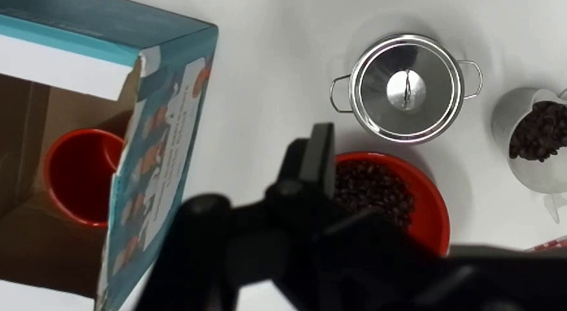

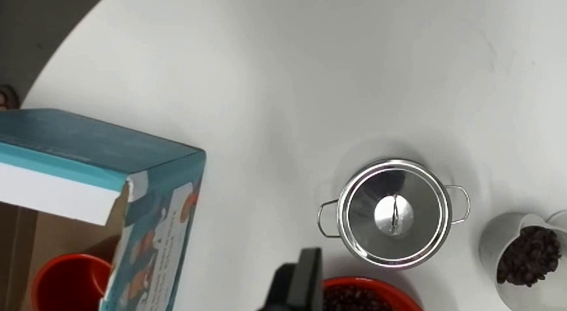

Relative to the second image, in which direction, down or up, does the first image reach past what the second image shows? down
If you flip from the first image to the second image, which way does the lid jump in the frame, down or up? down
